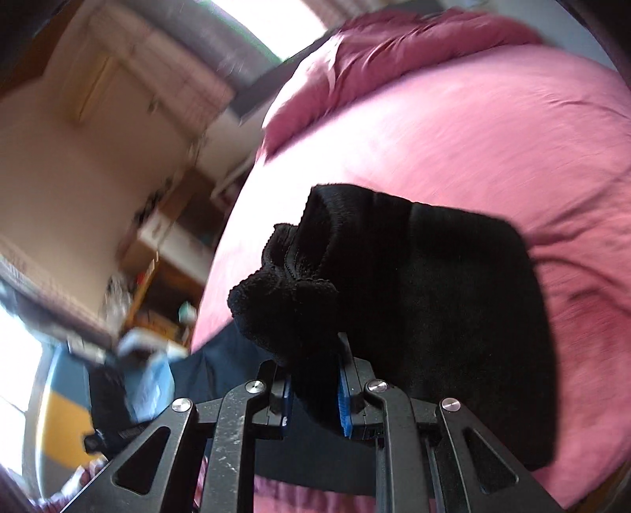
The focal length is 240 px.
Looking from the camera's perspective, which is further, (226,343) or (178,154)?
(178,154)

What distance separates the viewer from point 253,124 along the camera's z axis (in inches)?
60.69

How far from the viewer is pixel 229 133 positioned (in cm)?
157.5

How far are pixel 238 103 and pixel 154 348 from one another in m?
1.689

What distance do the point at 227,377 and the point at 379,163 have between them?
0.452 metres

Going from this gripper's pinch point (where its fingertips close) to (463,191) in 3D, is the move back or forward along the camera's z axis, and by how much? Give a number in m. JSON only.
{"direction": "forward", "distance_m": 0.122}

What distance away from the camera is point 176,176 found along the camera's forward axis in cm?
188.3

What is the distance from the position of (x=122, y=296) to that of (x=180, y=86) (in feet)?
5.219

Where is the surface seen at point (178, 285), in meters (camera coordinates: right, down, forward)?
(-0.882, 0.066, 1.422)

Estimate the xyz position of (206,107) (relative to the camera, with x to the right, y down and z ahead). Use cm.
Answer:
(-82.4, -130.3, 141.3)

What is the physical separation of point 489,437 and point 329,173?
54.1 centimetres

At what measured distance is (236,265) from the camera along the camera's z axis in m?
0.552

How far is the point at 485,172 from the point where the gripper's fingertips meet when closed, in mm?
308

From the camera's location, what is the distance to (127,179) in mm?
1677

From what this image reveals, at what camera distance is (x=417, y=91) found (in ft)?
1.721

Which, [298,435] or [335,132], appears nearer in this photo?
[298,435]

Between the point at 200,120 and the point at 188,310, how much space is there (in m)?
1.463

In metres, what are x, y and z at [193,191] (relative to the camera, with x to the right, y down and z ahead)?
(-1.111, -0.784, 1.969)

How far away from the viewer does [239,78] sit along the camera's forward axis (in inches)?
51.84

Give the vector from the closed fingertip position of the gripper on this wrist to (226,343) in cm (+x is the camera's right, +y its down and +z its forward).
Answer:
(-14.4, 7.6, 24.6)

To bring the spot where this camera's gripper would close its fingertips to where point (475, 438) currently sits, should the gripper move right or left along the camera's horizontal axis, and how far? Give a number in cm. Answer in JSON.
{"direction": "right", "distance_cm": 4.5}

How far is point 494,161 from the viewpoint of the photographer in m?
0.237

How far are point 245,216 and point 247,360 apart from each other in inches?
19.98

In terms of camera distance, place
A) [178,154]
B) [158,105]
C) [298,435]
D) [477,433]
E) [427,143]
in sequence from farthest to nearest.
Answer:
1. [178,154]
2. [158,105]
3. [427,143]
4. [298,435]
5. [477,433]

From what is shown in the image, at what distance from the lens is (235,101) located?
54.68 inches

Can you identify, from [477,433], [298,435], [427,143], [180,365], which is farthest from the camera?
[180,365]

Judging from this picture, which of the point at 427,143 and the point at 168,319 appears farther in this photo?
the point at 168,319
